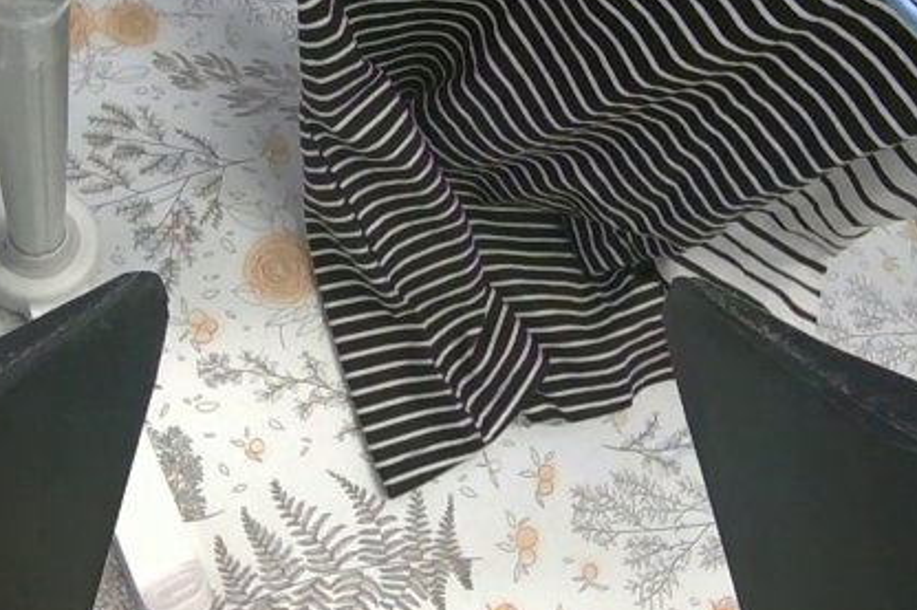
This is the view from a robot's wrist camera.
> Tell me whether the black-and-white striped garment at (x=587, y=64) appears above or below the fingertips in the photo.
The black-and-white striped garment at (x=587, y=64) appears above the fingertips in the photo.
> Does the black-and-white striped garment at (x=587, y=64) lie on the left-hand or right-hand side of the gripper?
The answer is right.
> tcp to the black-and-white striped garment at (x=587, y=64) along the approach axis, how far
The black-and-white striped garment at (x=587, y=64) is 19.7 centimetres ahead.
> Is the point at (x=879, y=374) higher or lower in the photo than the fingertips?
The point at (x=879, y=374) is lower in the photo.
